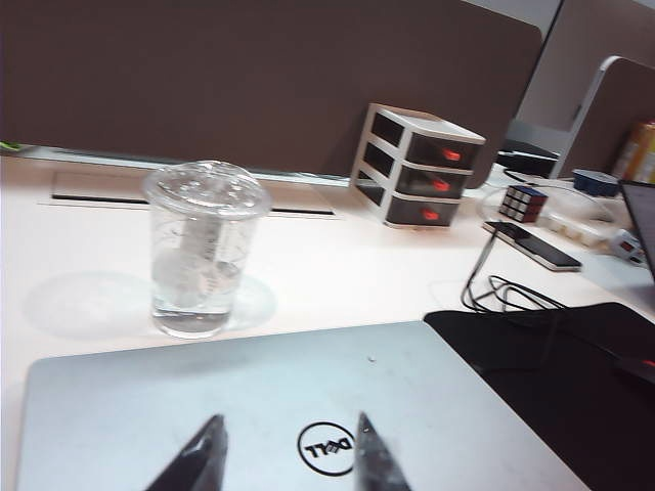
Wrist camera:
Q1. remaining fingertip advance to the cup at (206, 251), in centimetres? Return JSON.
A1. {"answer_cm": 22.7}

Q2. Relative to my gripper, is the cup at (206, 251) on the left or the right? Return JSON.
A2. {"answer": "left"}

